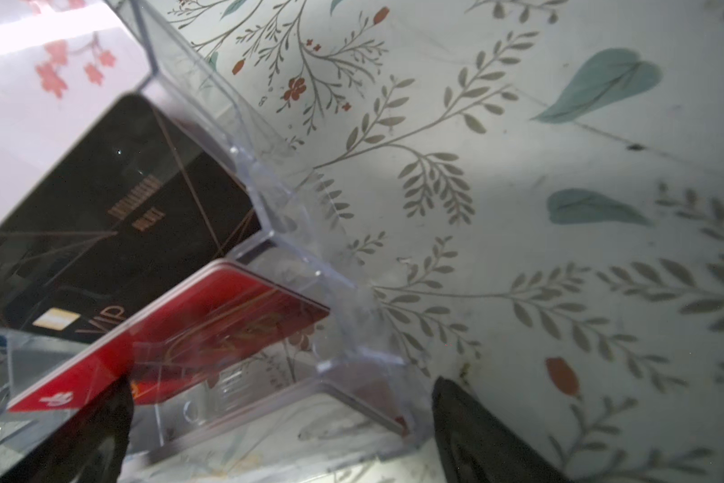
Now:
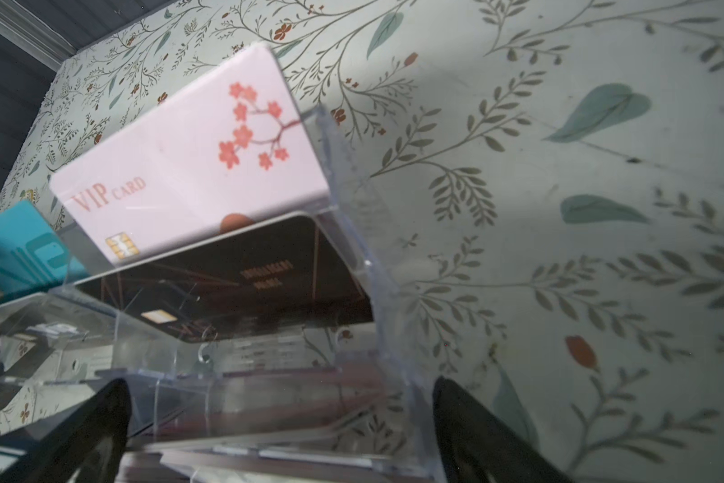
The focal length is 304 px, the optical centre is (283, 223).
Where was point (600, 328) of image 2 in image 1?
[585, 349]
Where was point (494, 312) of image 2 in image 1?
[467, 326]
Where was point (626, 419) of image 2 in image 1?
[608, 454]
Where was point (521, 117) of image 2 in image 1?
[506, 90]
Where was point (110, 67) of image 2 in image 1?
hidden
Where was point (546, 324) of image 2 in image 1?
[525, 343]
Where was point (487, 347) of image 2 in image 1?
[459, 367]
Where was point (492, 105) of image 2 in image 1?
[473, 75]
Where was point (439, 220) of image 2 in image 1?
[409, 217]
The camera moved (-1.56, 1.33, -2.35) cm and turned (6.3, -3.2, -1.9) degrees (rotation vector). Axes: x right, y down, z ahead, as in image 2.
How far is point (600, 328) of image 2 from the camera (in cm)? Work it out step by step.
In image 1: (585, 349)
Lens distortion: small, but non-square pixels can throw off triangulation
Depth ~ 10.2 cm
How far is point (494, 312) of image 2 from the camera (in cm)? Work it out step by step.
In image 1: (467, 326)
Lens distortion: small
Corrected for the turn = (467, 326) rotated by (-6.3, 3.2, 1.9) degrees = (496, 377)
Shift in y = 377 - 312 = 65 px
Pixels from centre = 377 - 223 = 154 px
Depth = (focal length * move down - pixels from centre * move ahead) / shift = (304 * 1.33 - 154 * (-2.35)) / 65 = (404.32 - (-361.9)) / 65 = 766.22 / 65 = 11.8 cm
